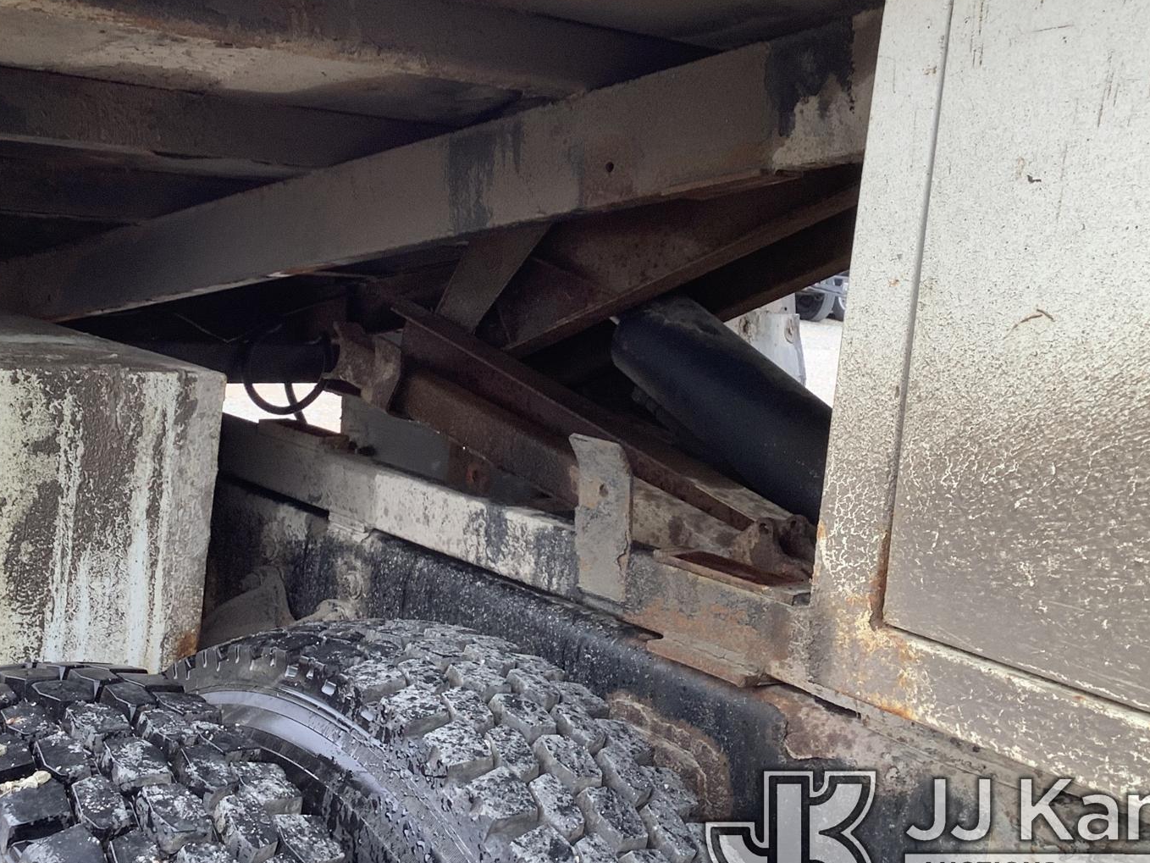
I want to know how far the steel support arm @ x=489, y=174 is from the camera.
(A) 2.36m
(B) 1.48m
A
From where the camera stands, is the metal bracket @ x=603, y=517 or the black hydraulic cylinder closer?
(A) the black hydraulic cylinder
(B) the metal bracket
B
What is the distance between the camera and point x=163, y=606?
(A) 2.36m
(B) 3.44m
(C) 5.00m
A
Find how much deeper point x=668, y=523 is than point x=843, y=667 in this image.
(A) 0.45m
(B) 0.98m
A
